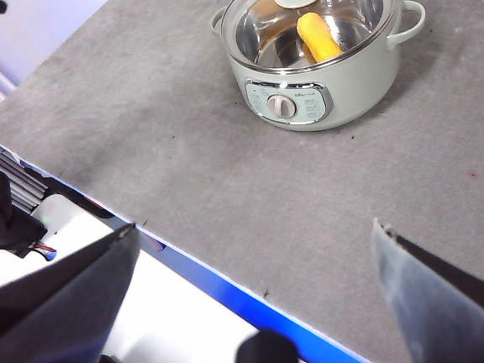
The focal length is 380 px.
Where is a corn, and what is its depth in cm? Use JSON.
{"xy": [320, 35], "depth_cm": 54.1}
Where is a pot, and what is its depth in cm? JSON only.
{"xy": [323, 86], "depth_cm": 46.3}
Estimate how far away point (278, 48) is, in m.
0.611
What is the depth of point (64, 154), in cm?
68.2
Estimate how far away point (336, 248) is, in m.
0.456
